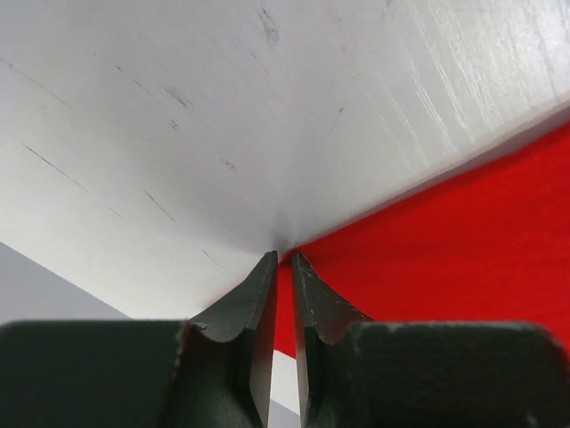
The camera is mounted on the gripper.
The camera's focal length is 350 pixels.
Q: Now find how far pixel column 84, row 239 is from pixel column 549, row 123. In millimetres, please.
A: 207 mm
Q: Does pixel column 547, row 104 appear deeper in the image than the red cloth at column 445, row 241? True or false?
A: False
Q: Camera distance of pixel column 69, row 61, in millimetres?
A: 104 mm
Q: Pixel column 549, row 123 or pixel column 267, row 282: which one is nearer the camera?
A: Pixel column 549, row 123
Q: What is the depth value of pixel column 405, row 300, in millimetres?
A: 155 mm
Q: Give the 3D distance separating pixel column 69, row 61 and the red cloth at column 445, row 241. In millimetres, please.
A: 134 mm
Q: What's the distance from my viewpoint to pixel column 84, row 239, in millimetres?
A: 190 mm
